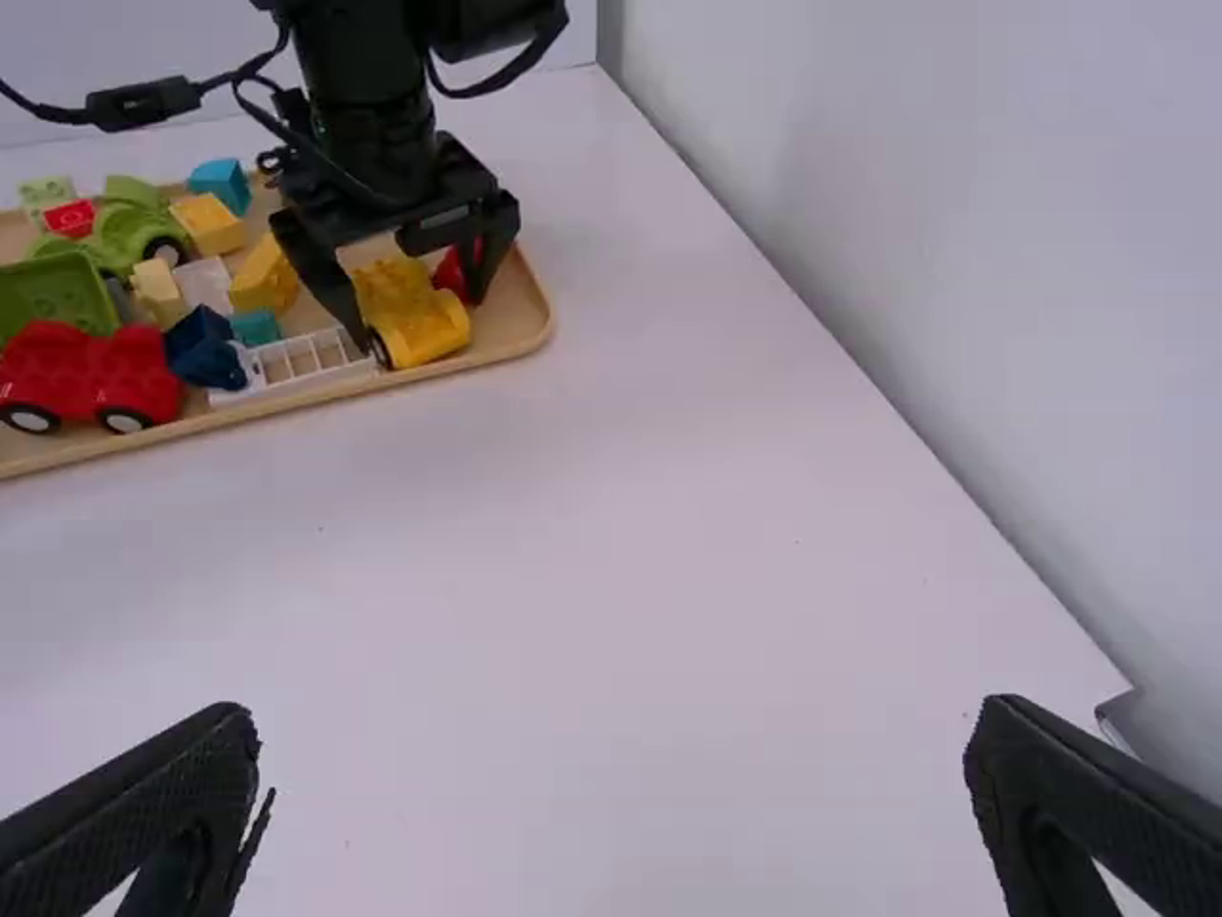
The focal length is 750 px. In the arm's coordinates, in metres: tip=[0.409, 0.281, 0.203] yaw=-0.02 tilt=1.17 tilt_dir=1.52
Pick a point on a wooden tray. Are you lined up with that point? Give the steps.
Wooden tray: at (524, 327)
Where the gripper would land if it went straight down: below the picture
Offset right in the picture ≈ -0.049 m
Offset up in the picture ≈ 0.364 m
Picture right, in the arm's axes = (cos(yaw), sin(yaw)) = (cos(-0.02), sin(-0.02)) = (1.000, -0.020)
Picture up, in the arm's axes = (-sin(yaw), cos(yaw)) = (0.020, 1.000)
Move = offset right × picture right + offset up × picture up = -0.049 × (1.000, -0.020) + 0.364 × (0.020, 1.000) = (-0.042, 0.365) m
Target = tip + move = (0.409, 0.281) + (-0.042, 0.365) = (0.367, 0.646) m
Length of the move = √((-0.042)² + 0.365²) = 0.367 m
Lined up (within 0.02 m)? 0.367 ≥ 0.02, so no
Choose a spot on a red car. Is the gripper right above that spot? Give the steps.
Red car: at (86, 375)
Where the gripper would land if it went straight down: below the picture
Offset right in the picture ≈ -0.285 m
Offset up in the picture ≈ 0.274 m
Picture right, in the arm's axes = (cos(yaw), sin(yaw)) = (cos(-0.02), sin(-0.02)) = (1.000, -0.020)
Picture up, in the arm's axes = (-sin(yaw), cos(yaw)) = (0.020, 1.000)
Move = offset right × picture right + offset up × picture up = -0.285 × (1.000, -0.020) + 0.274 × (0.020, 1.000) = (-0.280, 0.280) m
Target = tip + move = (0.409, 0.281) + (-0.280, 0.280) = (0.129, 0.561) m
Length of the move = √((-0.280)² + 0.280²) = 0.396 m
Lined up (within 0.02 m)? 0.396 ≥ 0.02, so no
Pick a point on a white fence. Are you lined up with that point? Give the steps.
White fence: at (302, 360)
Where the gripper would land if it went straight down: below the picture
Offset right in the picture ≈ -0.178 m
Offset up in the picture ≈ 0.310 m
Picture right, in the arm's axes = (cos(yaw), sin(yaw)) = (cos(-0.02), sin(-0.02)) = (1.000, -0.020)
Picture up, in the arm's axes = (-sin(yaw), cos(yaw)) = (0.020, 1.000)
Move = offset right × picture right + offset up × picture up = -0.178 × (1.000, -0.020) + 0.310 × (0.020, 1.000) = (-0.172, 0.314) m
Target = tip + move = (0.409, 0.281) + (-0.172, 0.314) = (0.237, 0.595) m
Length of the move = √((-0.172)² + 0.314²) = 0.358 m
Lined up (within 0.02 m)? 0.358 ≥ 0.02, so no
